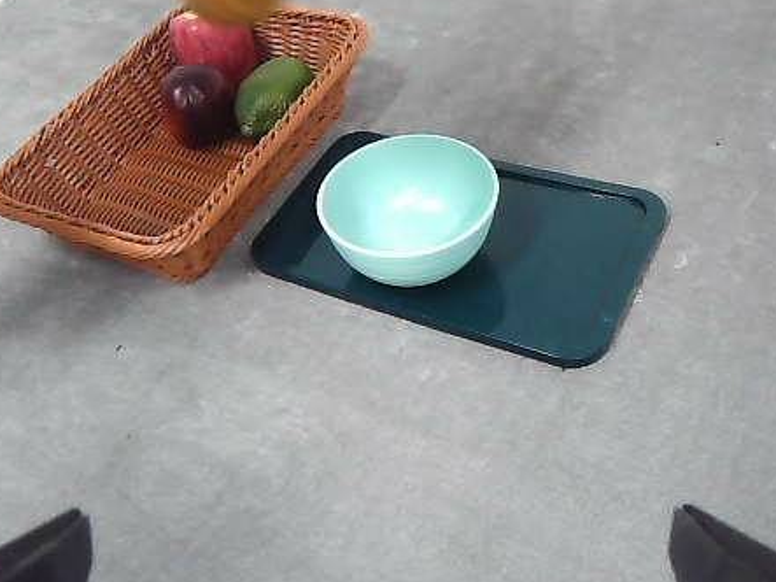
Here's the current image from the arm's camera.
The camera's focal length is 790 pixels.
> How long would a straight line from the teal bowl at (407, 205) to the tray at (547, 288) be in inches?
4.6 in.
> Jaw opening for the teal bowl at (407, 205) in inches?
4.5 in.
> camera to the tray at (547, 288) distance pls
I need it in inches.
20.6 in.
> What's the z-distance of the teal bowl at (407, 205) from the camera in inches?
22.3 in.
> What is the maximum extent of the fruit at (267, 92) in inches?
2.8 in.
